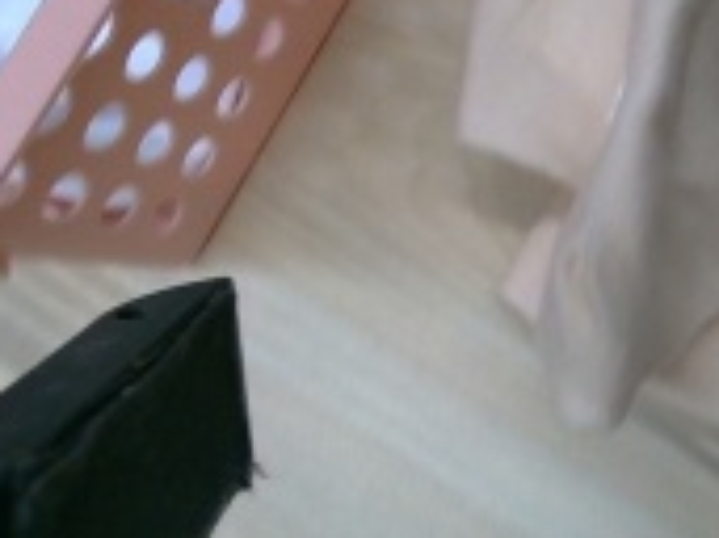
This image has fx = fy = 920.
1. Report the depth value at pixel (502, 94).
Looks like 18.9 centimetres.
2. How far is pixel (60, 233) away from pixel (502, 94)?
Estimated: 8.9 centimetres.
3. From where this photo was taken, how far away is pixel (443, 258)?
Somewhere near 21.0 centimetres.
4. Depth of pixel (615, 359) from the viewer?
The depth is 15.6 centimetres.
5. How far does the camera sit from pixel (330, 258)?
Close to 22.2 centimetres.
6. From the viewpoint of this shot, is pixel (60, 233) under 9.2 centimetres away?
nope
